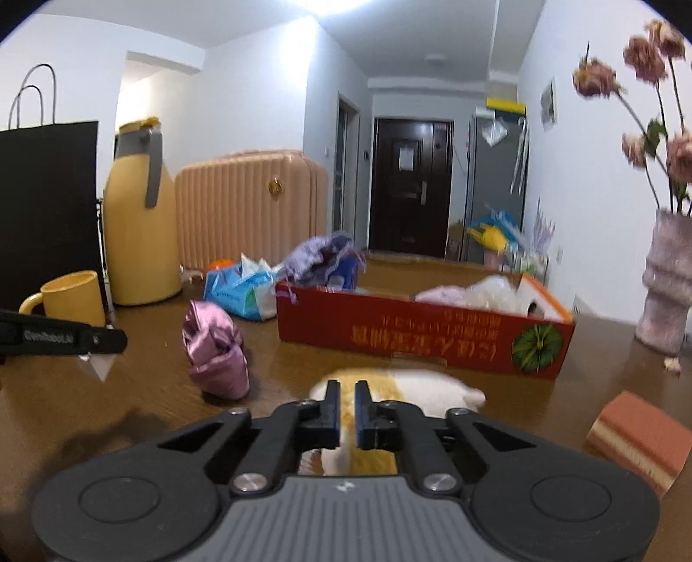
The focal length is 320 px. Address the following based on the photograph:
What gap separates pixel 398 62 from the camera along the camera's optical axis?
123.33 inches

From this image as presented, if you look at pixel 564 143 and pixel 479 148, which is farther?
pixel 479 148

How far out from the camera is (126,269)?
1.413ft

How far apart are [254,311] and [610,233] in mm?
1308

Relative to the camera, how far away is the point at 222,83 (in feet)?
8.287

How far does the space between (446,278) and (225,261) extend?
0.376m

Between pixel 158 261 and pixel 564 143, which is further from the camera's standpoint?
pixel 564 143

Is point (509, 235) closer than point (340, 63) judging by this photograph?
Yes

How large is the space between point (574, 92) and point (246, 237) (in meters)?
1.833

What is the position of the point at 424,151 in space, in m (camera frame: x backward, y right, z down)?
(-4.183, 1.133, -2.335)

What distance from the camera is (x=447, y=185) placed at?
4.255 meters

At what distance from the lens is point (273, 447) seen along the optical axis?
2.80 inches

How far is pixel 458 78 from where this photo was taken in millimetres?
3310

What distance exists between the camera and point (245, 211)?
537mm

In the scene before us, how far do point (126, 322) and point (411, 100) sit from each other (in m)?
4.881

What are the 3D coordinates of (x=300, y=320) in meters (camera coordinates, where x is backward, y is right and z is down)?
(-0.353, -0.051, 0.009)

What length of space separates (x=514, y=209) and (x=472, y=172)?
520mm

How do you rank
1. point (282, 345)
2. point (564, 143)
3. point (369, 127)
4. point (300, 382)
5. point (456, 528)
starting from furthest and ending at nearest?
1. point (369, 127)
2. point (564, 143)
3. point (282, 345)
4. point (300, 382)
5. point (456, 528)

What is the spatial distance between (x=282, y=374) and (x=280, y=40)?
333.4cm

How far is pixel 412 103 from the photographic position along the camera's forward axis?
393.1cm

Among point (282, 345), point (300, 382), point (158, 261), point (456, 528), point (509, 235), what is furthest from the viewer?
point (509, 235)

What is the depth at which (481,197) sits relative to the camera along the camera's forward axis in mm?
2651

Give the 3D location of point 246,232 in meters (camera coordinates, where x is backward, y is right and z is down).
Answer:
(-0.550, -0.181, -0.144)
